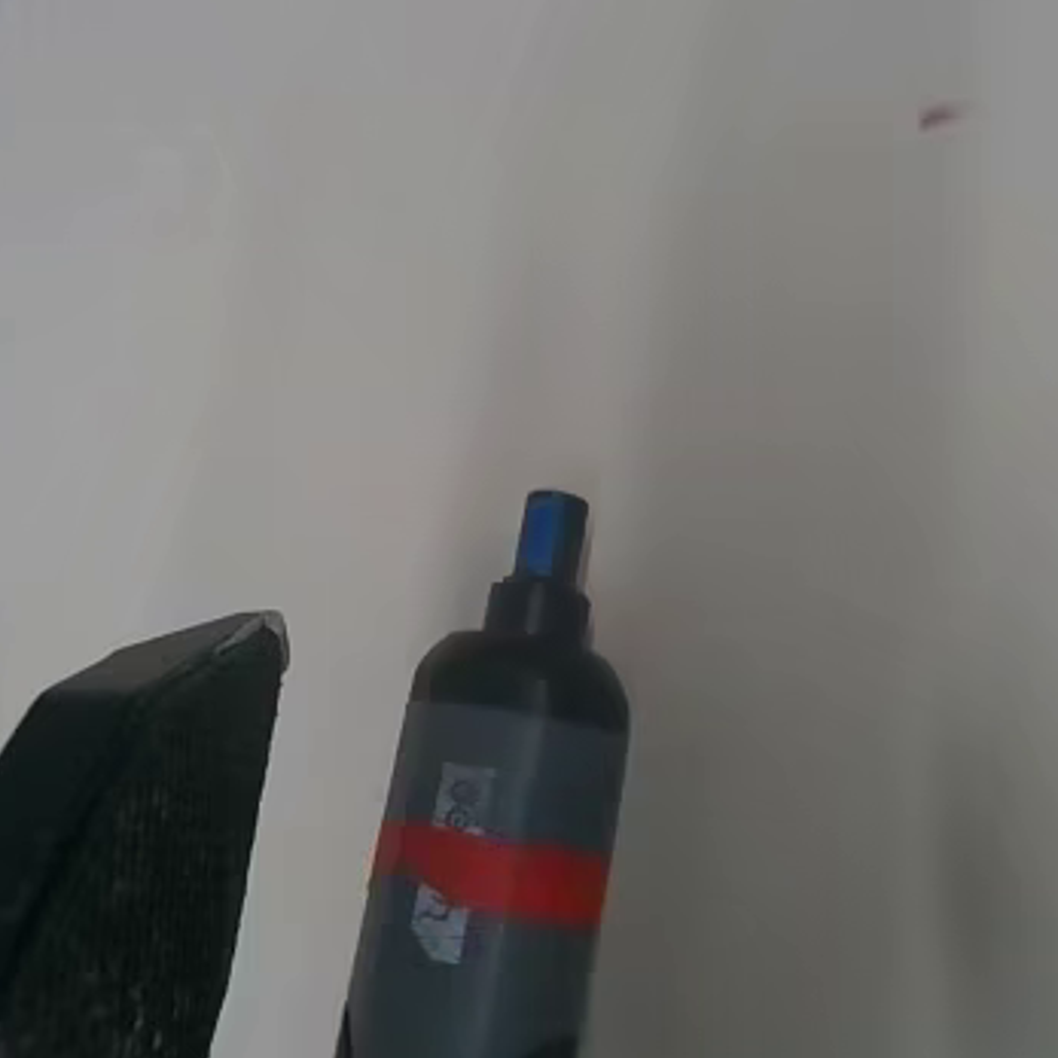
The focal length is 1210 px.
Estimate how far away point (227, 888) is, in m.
0.09
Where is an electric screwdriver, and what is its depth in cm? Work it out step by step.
Position in the image: (495, 946)
Edges: (374, 869), (603, 903)
Span in the image = √((603 - 374)² + (903 - 869)²) = 232 px
Physical span ≈ 3.3 cm
Depth = focal length · physical span / span in the image = 1210 · 3.3 / 232 = 17.2 cm
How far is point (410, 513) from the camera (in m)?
0.22
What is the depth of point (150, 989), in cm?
7.2
